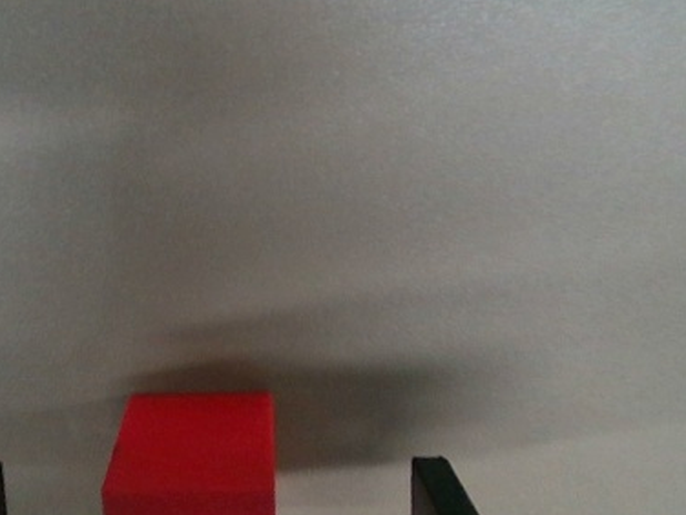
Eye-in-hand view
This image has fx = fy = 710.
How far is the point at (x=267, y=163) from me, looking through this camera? 15.2cm.
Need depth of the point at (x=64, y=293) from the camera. 15.8cm.
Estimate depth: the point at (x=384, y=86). 14.9cm.
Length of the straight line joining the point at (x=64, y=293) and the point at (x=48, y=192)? 2.4cm.
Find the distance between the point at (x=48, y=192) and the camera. 14.9cm.
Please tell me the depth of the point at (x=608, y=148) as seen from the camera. 16.0cm.
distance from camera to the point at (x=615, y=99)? 15.6cm.
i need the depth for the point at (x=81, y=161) 14.7cm.
